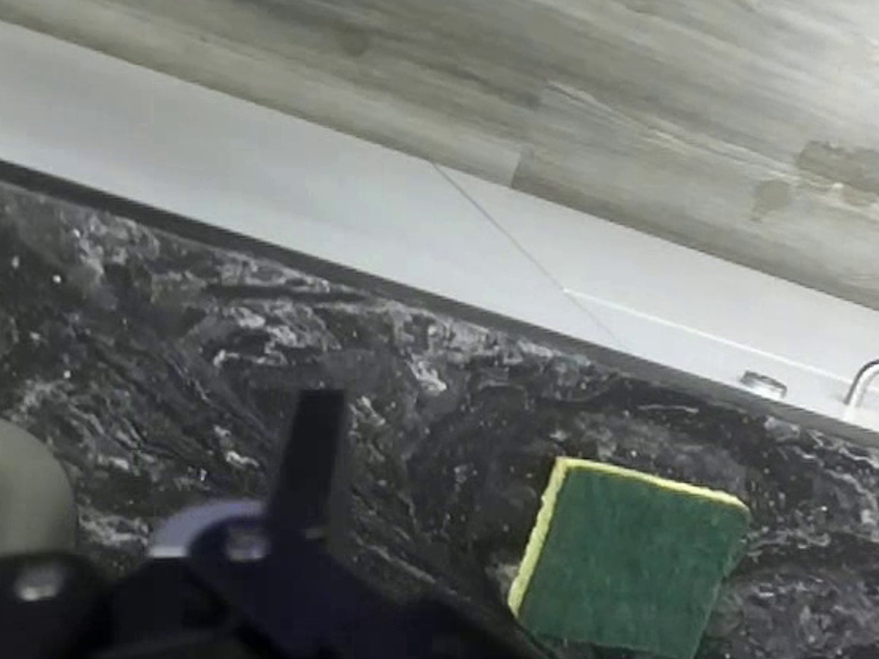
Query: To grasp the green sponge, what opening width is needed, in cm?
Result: 8.2 cm
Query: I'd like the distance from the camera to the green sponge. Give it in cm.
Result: 46.6 cm
